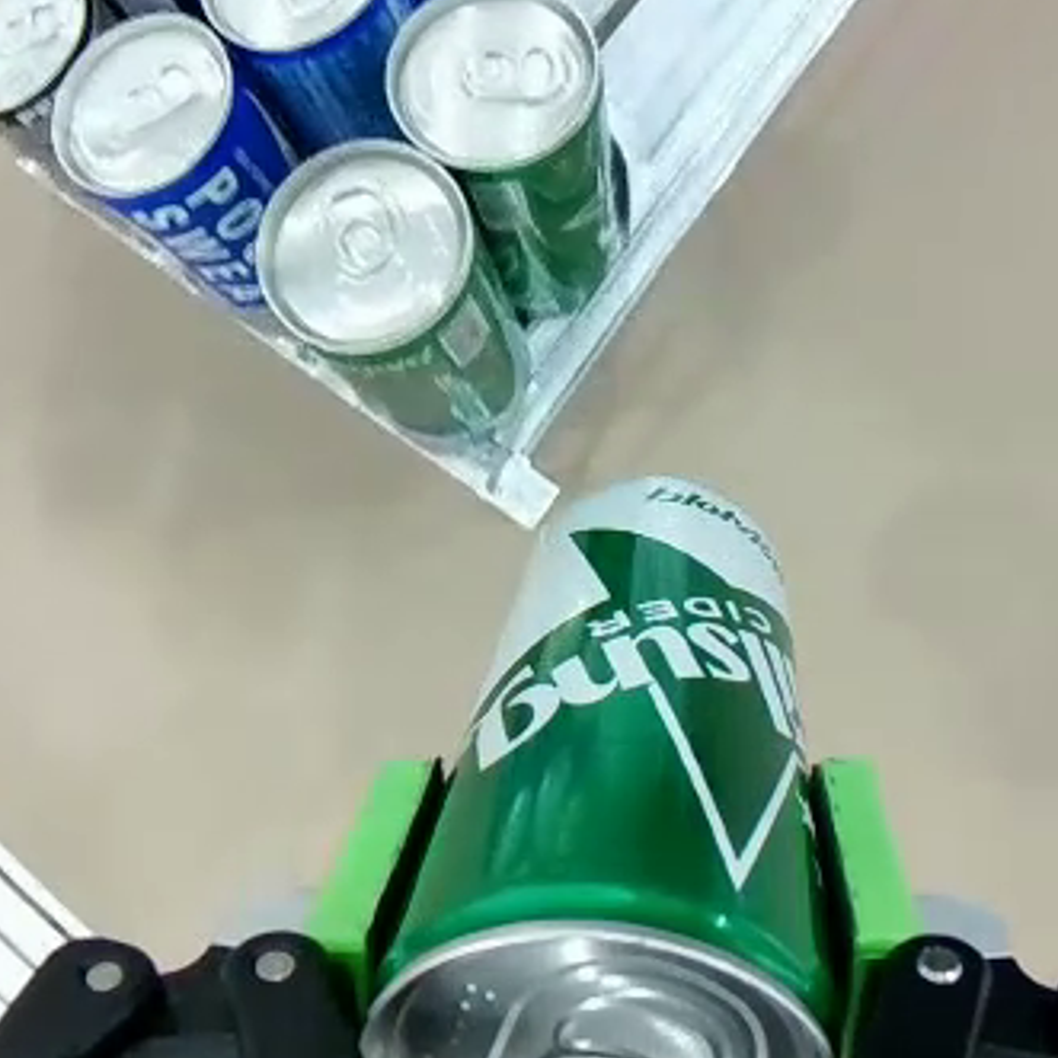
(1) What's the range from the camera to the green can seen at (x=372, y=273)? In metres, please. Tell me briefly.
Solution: From the viewpoint of this photo, the green can seen at (x=372, y=273) is 0.259 metres away.
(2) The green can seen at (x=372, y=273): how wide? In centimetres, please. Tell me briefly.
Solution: Edge to edge, the green can seen at (x=372, y=273) spans 4.5 centimetres.
